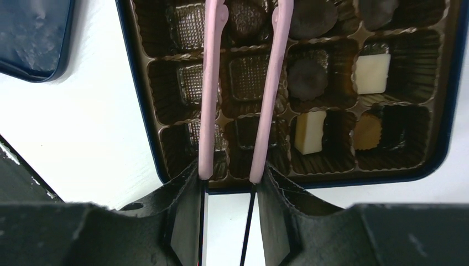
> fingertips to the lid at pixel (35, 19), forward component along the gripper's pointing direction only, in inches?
4.3
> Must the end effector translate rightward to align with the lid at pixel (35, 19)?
No.
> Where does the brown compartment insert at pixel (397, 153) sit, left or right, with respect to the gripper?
right
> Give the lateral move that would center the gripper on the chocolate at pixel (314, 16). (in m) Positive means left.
-0.055
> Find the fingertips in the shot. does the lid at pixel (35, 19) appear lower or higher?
Higher.
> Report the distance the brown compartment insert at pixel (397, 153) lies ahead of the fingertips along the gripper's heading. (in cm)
1.5
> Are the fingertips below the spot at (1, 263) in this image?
No.
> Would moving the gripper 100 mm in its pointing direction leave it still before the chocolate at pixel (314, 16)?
No.
